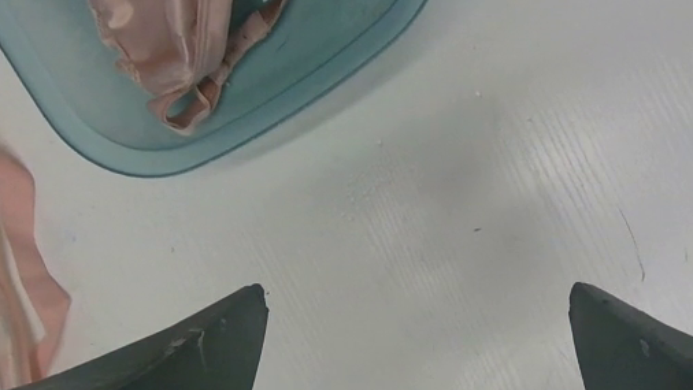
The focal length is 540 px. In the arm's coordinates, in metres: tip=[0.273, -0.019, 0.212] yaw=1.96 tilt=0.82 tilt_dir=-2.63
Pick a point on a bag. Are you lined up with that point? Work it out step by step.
Bag: pixel (8, 268)
Spot straight below the gripper: (460, 238)
Gap right in the picture ≈ -0.335 m
Gap up in the picture ≈ -0.024 m
Picture right, in the arm's axes = (cos(yaw), sin(yaw)) = (cos(1.96), sin(1.96)) = (-0.379, 0.925)
Picture up, in the arm's axes = (-sin(yaw), cos(yaw)) = (-0.925, -0.379)
Move = gap right × picture right + gap up × picture up = -0.335 × (-0.379, 0.925) + (-0.024) × (-0.925, -0.379) = (0.149, -0.301) m
Target = tip + move = (0.273, -0.019) + (0.149, -0.301) = (0.422, -0.320) m
Distance to move = √(0.149² + (-0.301)²) = 0.336 m
Lined up (within 0.02 m)? 0.336 ≥ 0.02, so no
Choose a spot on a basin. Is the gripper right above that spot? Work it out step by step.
Basin: pixel (317, 29)
Spot straight below the gripper: (460, 238)
Gap right in the picture ≈ -0.091 m
Gap up in the picture ≈ 0.136 m
Picture right, in the arm's axes = (cos(yaw), sin(yaw)) = (cos(1.96), sin(1.96)) = (-0.379, 0.925)
Picture up, in the arm's axes = (-sin(yaw), cos(yaw)) = (-0.925, -0.379)
Move = gap right × picture right + gap up × picture up = -0.091 × (-0.379, 0.925) + 0.136 × (-0.925, -0.379) = (-0.091, -0.136) m
Target = tip + move = (0.273, -0.019) + (-0.091, -0.136) = (0.182, -0.155) m
Distance to move = √((-0.091)² + (-0.136)²) = 0.164 m
Lined up (within 0.02 m)? 0.164 ≥ 0.02, so no
